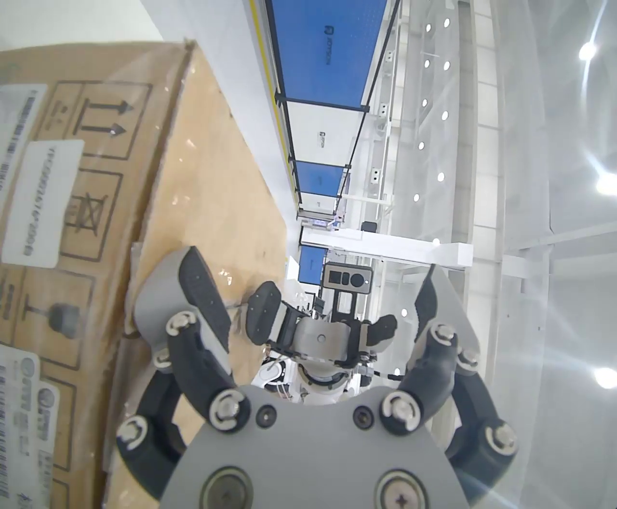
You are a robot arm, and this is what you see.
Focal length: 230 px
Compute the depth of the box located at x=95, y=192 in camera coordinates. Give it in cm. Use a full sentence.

The box located at x=95, y=192 sits 7.9 cm from the camera.

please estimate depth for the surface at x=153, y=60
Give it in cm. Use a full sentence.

Relative to the camera, the surface at x=153, y=60 sits at a depth of 8.4 cm.

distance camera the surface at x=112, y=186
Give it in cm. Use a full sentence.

The surface at x=112, y=186 lies at roughly 7.9 cm from the camera.

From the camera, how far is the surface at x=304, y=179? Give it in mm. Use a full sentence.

The surface at x=304, y=179 lies at roughly 4674 mm from the camera.

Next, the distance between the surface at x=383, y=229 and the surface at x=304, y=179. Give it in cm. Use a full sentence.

distance from the surface at x=383, y=229 to the surface at x=304, y=179 is roughly 325.3 cm

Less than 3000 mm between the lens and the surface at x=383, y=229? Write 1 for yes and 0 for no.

0

